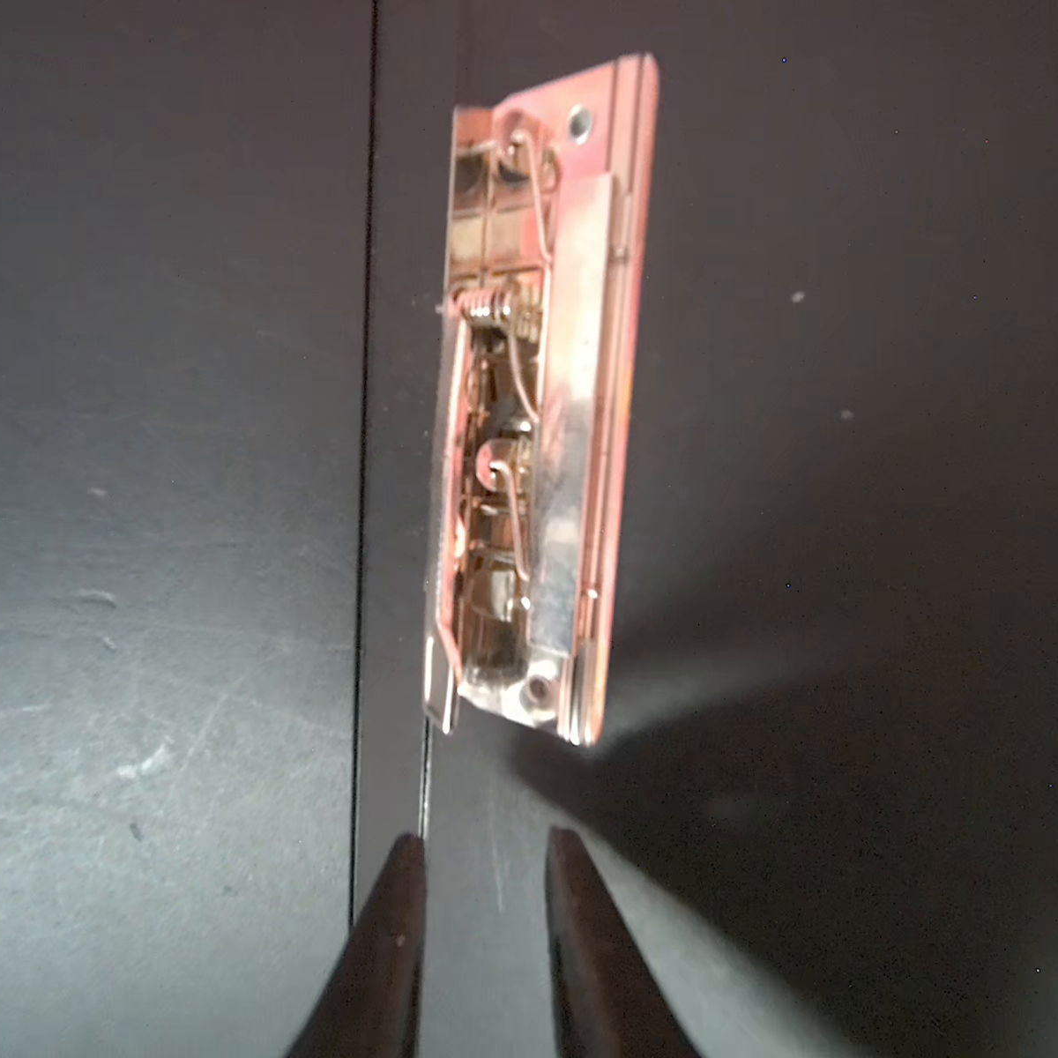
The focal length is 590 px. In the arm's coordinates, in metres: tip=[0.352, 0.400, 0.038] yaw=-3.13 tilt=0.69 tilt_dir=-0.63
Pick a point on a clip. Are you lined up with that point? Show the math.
Clip: at (534, 413)
Where the gripper would land if lowered straight down: (529, 812)
Gap right in the image ≈ 0.003 m
Gap up in the image ≈ 0.068 m
Image right, in the arm's axes = (cos(yaw), sin(yaw)) = (cos(-3.13), sin(-3.13)) = (-1.000, -0.012)
Image up, in the arm's axes = (-sin(yaw), cos(yaw)) = (0.012, -1.000)
Move = gap right * image right + gap up * image up = 0.003 * (-1.000, -0.012) + 0.068 * (0.012, -1.000) = (-0.002, -0.068) m
Goal = tip + move = (0.352, 0.400) + (-0.002, -0.068) = (0.350, 0.332) m
Length of the move = sqrt((-0.002)^2 + (-0.068)^2) = 0.068 m
Lined up (within 0.02 m)? 0.068 >= 0.02, so no
